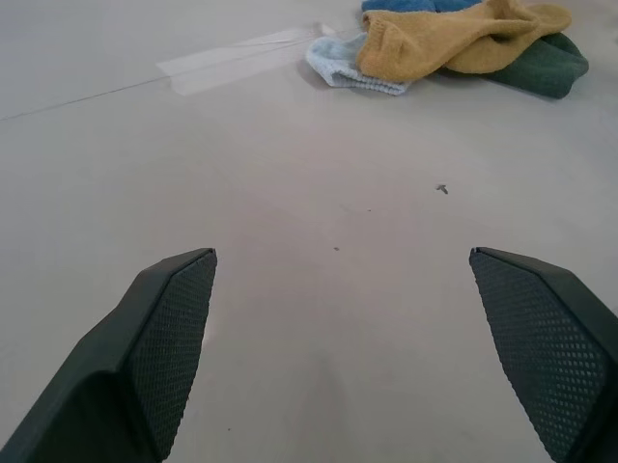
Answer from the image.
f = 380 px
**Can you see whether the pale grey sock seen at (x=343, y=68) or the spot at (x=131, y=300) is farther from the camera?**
the pale grey sock seen at (x=343, y=68)

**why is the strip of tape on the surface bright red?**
the tape isn't red, it's a clear or whitish strip.

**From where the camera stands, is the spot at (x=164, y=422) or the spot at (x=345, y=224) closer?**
the spot at (x=164, y=422)

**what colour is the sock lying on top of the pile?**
mustard yellow

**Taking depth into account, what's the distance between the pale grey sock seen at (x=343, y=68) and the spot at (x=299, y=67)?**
4.1 centimetres

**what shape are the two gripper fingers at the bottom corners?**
tapered wedges

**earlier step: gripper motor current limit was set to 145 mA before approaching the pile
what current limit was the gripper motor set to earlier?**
it was set to 145 mA.

